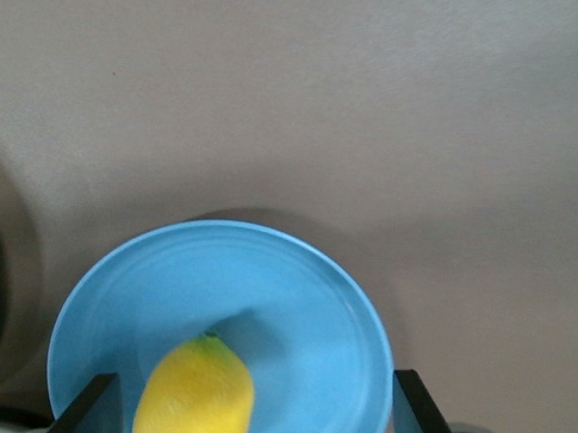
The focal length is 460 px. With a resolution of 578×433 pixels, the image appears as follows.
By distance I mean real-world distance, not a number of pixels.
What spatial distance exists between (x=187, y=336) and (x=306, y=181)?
0.119 m

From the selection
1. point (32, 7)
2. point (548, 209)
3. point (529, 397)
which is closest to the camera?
point (32, 7)

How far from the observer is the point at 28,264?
0.280m

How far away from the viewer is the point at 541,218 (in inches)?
10.74

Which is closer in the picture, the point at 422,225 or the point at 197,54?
the point at 197,54

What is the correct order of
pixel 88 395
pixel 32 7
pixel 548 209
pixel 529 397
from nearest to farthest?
1. pixel 88 395
2. pixel 32 7
3. pixel 548 209
4. pixel 529 397

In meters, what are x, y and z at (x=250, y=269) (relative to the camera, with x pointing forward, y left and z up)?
(0.272, 0.022, -0.031)

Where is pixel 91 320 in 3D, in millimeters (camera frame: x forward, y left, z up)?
(270, 116, -61)

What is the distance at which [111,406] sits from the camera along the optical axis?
5.55 inches

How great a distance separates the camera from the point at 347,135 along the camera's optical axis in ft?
0.862

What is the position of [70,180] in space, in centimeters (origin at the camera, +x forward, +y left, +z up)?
(26.9, 12.8, 2.1)

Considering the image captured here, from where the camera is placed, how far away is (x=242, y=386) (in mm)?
250

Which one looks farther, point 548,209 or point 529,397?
point 529,397

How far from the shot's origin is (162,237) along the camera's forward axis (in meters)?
0.257

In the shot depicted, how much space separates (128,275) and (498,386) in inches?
9.54

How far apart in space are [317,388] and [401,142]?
159 millimetres

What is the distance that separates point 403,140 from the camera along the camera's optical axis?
10.37 inches

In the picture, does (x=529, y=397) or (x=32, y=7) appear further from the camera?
(x=529, y=397)

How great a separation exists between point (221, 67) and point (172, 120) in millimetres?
41

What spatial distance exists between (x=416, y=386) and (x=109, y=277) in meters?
0.192

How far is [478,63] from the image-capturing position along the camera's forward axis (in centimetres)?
25.4

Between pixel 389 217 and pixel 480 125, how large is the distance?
74mm

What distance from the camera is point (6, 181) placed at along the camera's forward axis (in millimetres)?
269
